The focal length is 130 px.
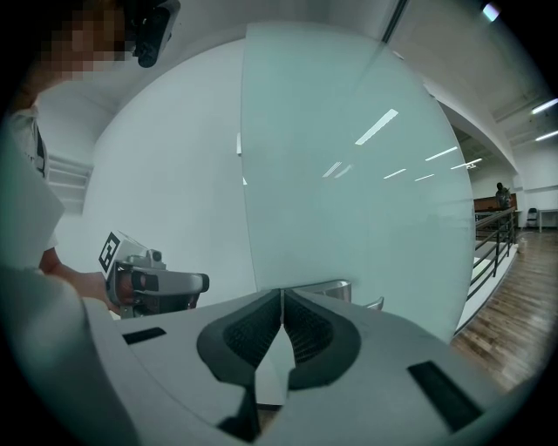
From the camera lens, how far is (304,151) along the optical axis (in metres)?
0.251

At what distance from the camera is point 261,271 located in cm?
23.7

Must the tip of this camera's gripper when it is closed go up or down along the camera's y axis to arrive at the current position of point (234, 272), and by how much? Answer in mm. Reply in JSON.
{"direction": "down", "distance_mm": 84}

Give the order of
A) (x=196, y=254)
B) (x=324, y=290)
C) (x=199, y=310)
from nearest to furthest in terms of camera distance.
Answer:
1. (x=199, y=310)
2. (x=324, y=290)
3. (x=196, y=254)

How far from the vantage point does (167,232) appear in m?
0.339

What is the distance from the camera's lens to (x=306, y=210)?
245mm

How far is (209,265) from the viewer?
1.128 feet

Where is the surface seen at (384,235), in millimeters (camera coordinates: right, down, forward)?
(232, 27, 251)

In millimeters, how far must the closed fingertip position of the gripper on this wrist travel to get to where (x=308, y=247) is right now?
149

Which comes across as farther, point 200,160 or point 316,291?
point 200,160

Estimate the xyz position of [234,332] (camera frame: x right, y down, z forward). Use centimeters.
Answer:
(-2.3, 5.5, 5.3)

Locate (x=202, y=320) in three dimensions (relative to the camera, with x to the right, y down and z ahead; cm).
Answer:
(-3.9, 4.9, 5.1)

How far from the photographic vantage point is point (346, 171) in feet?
0.825

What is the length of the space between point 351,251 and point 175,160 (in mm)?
576

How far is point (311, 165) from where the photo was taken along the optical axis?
25.0cm

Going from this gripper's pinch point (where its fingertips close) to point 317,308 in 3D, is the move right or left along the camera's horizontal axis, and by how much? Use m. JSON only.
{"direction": "right", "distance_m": 0.028}

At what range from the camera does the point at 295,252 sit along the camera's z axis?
242 millimetres

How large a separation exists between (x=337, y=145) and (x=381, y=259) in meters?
0.274

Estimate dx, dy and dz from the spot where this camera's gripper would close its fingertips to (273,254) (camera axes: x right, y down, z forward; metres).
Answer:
(-0.008, 0.005, 0.134)

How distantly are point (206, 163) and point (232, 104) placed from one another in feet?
0.836

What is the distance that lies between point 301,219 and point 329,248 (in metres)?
0.078

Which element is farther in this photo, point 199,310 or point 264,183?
point 264,183

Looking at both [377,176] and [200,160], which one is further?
[200,160]

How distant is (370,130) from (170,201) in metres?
0.607

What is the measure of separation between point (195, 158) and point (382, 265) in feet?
1.944

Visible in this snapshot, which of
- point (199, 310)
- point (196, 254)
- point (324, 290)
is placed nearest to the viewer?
point (199, 310)

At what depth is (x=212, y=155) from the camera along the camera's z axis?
0.350 meters
